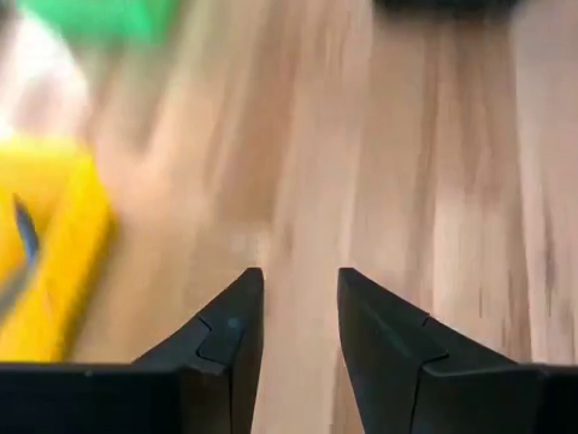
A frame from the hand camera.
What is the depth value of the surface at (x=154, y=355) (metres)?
0.059 m.
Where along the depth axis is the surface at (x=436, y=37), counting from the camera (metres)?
0.263 m.
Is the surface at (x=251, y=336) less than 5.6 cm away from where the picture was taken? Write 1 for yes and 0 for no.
0
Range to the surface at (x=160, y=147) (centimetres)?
25.5 cm.
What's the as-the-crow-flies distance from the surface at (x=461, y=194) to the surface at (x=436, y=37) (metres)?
0.114 m.
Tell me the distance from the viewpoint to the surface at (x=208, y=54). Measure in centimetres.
28.1 cm.
